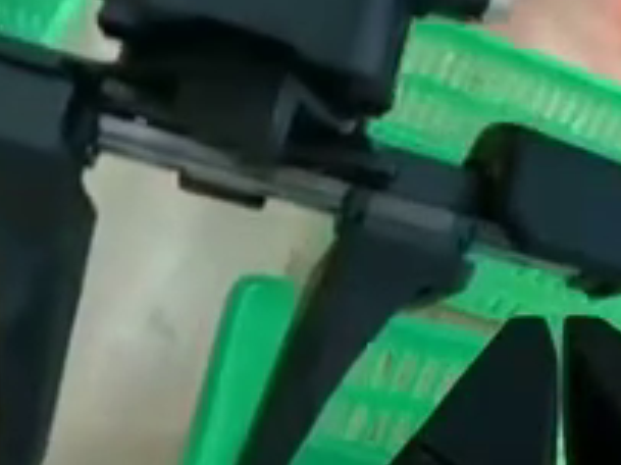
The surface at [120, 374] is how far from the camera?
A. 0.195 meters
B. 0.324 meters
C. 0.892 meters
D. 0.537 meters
B
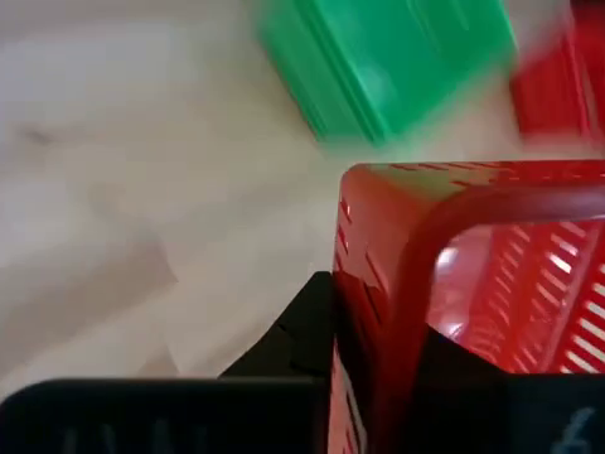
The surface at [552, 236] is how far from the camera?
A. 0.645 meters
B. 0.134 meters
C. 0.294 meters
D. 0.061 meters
B
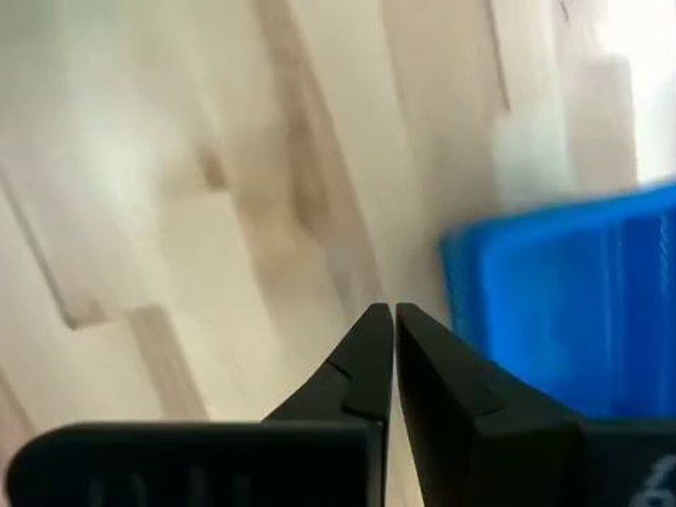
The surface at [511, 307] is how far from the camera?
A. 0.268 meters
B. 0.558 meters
A
